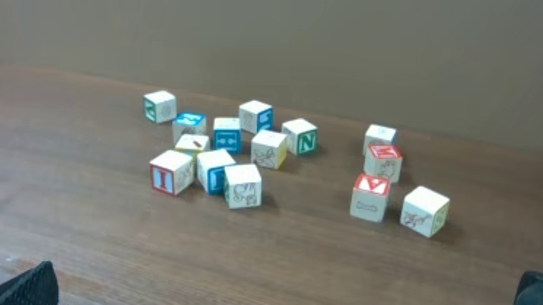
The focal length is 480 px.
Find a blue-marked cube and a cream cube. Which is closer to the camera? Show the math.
Blue-marked cube: at (213, 159), depth ≈ 46.6 cm
Cream cube: at (425, 209), depth ≈ 41.4 cm
Compare the depths: 41.4 < 46.6
Closer: cream cube
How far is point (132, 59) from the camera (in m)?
0.714
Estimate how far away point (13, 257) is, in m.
0.368
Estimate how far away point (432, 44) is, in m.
0.568
